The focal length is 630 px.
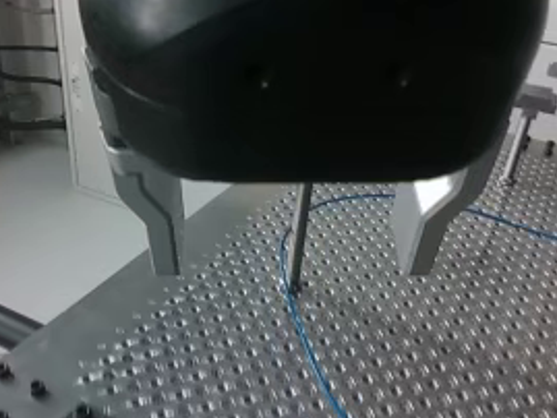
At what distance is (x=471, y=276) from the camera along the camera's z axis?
21.93 inches

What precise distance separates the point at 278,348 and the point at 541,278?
26.0 cm

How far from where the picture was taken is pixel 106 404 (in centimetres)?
38.9

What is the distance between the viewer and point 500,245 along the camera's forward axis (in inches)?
23.88

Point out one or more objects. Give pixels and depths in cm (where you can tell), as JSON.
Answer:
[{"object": "cable", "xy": [317, 367]}, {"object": "post", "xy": [299, 232], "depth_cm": 48.8}]

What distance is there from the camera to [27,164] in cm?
207.4

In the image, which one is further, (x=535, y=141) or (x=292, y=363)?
(x=535, y=141)

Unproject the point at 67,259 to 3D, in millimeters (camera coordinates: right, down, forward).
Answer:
(-560, 134, 1639)

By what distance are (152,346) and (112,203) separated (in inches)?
60.38

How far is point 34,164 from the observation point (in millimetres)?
2077

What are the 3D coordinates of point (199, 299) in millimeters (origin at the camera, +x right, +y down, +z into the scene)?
(-62, 71, 492)

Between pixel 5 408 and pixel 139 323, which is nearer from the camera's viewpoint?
pixel 5 408

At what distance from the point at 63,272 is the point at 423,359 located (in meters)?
1.312

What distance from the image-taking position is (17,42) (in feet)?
6.799

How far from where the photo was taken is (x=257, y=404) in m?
0.402

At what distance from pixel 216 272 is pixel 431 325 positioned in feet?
0.584

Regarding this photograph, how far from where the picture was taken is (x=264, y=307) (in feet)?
1.609

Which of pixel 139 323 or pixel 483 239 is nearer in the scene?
pixel 139 323
